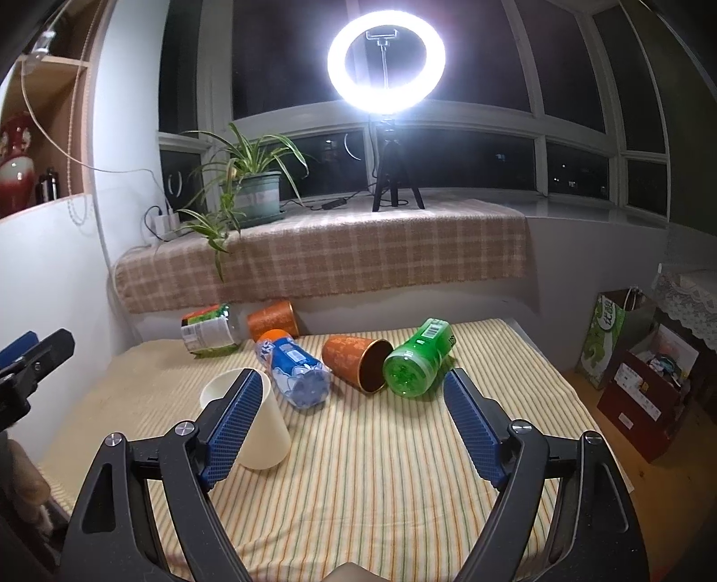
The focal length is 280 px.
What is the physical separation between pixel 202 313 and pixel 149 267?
7.96 inches

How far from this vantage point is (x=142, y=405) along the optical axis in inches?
12.57

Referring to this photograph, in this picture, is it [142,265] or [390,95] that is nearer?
[390,95]

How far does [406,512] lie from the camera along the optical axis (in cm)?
18.8

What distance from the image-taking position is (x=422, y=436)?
0.270 meters

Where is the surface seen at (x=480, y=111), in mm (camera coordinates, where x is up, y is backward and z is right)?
(863, -958, 586)

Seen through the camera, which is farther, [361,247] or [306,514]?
[361,247]

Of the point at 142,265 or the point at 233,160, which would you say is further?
the point at 142,265

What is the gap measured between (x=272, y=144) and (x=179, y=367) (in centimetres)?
98.8

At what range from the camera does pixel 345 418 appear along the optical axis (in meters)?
0.309

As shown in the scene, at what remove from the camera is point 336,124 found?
992 mm

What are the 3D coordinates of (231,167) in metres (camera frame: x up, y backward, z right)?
(0.238, -0.429, -0.223)

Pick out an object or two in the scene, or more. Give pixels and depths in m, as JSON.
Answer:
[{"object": "blue bottle", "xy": [291, 370], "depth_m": 0.310}, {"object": "green bottle", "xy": [417, 358], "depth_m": 0.310}]

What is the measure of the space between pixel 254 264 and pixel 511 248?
484 mm

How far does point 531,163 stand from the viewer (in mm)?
1064

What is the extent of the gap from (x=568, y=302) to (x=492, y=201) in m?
0.759

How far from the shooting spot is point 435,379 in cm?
35.4

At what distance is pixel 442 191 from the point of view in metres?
1.147
